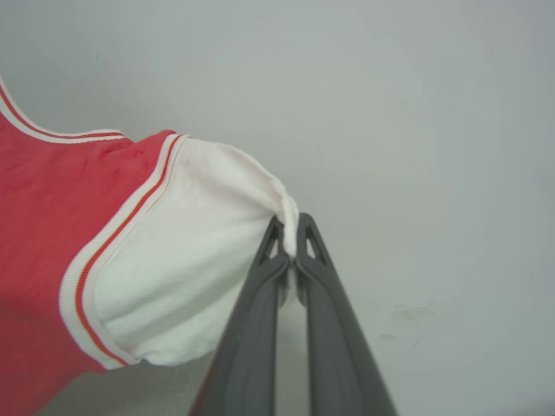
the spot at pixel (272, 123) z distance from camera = 42 cm
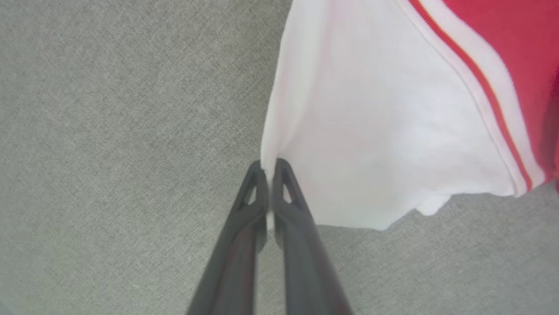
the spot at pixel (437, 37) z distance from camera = 12 cm
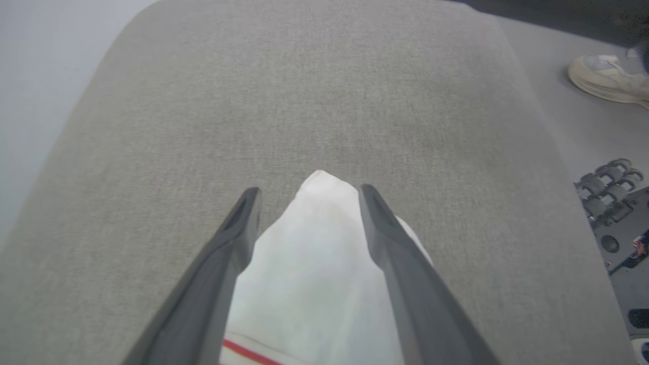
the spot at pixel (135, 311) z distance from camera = 16 cm
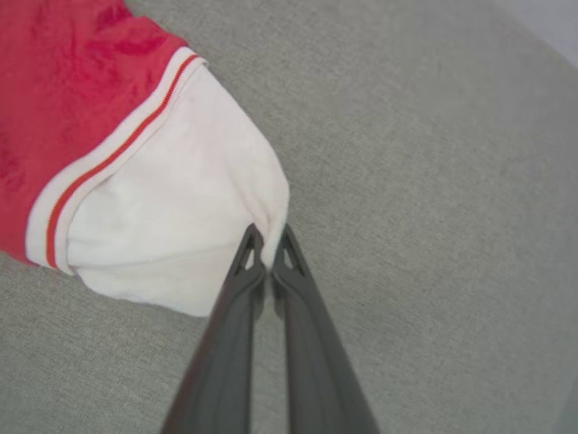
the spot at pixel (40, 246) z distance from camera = 14 cm
